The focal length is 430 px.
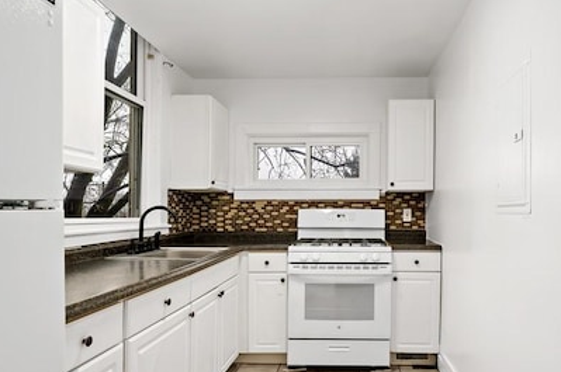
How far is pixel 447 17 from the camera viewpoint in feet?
8.98

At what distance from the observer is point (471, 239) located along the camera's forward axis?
238 cm

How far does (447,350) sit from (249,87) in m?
2.92

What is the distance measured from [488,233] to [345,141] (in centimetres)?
225

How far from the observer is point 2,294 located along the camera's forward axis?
86 centimetres

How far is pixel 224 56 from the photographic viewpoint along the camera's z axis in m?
3.67

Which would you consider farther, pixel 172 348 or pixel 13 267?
pixel 172 348

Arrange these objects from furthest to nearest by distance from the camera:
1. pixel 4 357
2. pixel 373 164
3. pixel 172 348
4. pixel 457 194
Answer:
1. pixel 373 164
2. pixel 457 194
3. pixel 172 348
4. pixel 4 357

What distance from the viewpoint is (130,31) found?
11.2 ft

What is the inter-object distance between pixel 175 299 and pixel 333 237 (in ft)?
6.42

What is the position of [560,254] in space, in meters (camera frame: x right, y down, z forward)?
(0.91, 0.22, 1.28)

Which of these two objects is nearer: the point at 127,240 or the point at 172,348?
the point at 172,348

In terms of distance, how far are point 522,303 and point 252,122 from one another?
3117mm

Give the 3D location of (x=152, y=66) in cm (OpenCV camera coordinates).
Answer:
(-97, -92, 362)

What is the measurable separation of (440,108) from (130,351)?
2.80 meters

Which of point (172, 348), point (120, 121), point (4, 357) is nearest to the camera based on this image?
point (4, 357)

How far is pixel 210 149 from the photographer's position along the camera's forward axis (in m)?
3.76

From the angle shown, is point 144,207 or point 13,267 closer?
point 13,267

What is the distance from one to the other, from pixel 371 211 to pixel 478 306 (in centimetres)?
172

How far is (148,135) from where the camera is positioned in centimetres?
354

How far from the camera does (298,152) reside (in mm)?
4248

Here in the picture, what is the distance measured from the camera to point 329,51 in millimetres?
3427

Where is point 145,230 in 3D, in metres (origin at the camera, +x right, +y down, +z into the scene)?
(-0.97, 0.34, 3.33)
